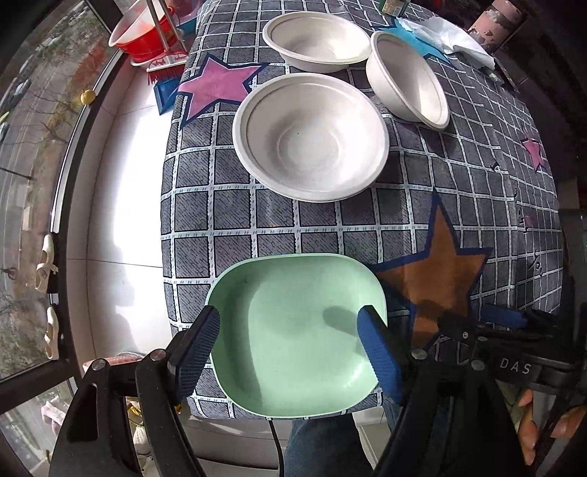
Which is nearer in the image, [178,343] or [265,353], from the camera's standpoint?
[178,343]

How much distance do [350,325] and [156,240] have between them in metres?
0.836

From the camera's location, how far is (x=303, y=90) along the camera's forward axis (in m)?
0.202

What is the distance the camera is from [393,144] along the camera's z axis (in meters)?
0.235

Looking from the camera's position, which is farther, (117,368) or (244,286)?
(244,286)

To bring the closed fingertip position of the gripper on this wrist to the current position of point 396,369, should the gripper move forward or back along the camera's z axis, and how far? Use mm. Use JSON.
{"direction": "back", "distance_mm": 63}

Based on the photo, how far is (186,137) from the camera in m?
0.225

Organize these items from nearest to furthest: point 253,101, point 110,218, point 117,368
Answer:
1. point 117,368
2. point 253,101
3. point 110,218

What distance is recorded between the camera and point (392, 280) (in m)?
0.227

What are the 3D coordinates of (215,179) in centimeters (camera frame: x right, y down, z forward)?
(-7.9, -7.1, 22.4)

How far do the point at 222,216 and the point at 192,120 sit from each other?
133 millimetres

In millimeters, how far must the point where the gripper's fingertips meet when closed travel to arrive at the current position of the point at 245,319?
90

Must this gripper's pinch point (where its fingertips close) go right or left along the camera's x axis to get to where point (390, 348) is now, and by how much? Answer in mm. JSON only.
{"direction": "right", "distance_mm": 41}

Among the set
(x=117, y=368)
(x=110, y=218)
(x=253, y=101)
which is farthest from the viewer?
(x=110, y=218)

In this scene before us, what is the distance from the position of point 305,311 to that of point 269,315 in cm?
3.4

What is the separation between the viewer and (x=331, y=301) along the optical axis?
207mm

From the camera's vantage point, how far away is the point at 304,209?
0.747 feet

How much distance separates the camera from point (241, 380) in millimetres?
192

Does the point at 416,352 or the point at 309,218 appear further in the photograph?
the point at 309,218

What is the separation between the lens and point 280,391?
194 mm

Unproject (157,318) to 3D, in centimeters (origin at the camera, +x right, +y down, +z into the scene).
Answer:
(-54.0, 29.5, 77.1)

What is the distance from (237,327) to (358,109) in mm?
256

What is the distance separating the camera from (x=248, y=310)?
0.668 ft

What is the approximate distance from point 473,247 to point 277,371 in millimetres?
293

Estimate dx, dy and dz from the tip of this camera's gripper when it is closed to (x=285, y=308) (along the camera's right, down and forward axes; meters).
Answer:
(-0.004, 0.024, 0.076)

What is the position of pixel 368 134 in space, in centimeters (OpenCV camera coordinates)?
(8.2, -11.5, 20.3)

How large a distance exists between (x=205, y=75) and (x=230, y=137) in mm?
121
